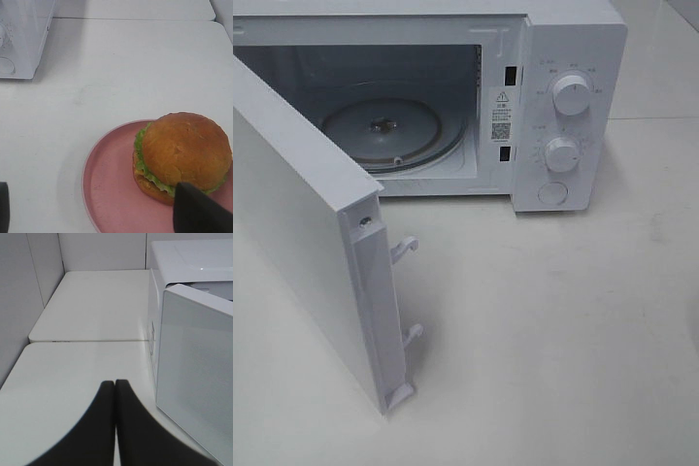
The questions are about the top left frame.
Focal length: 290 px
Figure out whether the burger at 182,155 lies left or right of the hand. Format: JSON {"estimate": "right"}
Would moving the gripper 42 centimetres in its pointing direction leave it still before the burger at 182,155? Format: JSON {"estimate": false}
